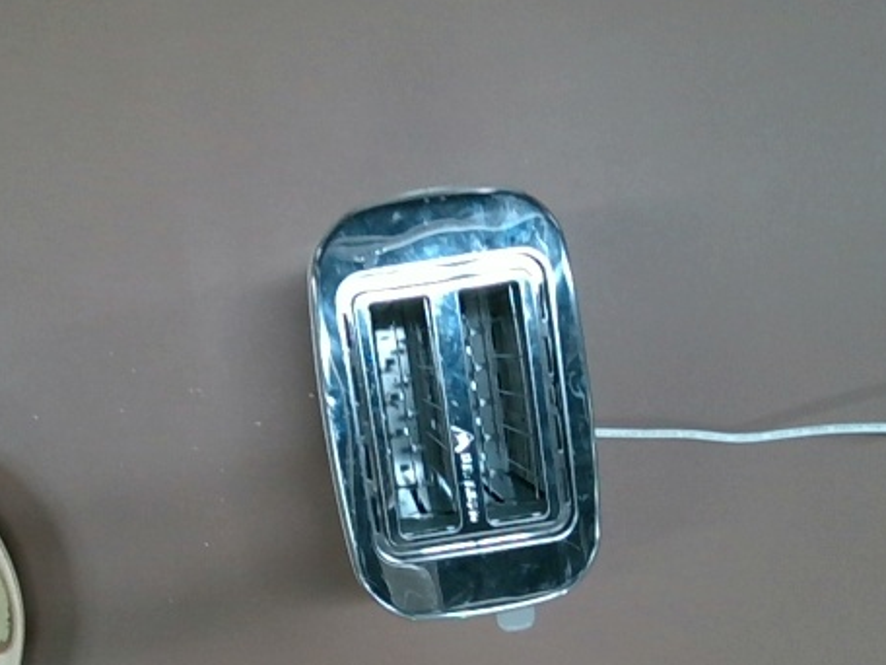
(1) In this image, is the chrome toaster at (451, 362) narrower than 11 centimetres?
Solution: No
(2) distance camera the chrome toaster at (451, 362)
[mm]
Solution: 434 millimetres
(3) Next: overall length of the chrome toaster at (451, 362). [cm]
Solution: 24.7 centimetres
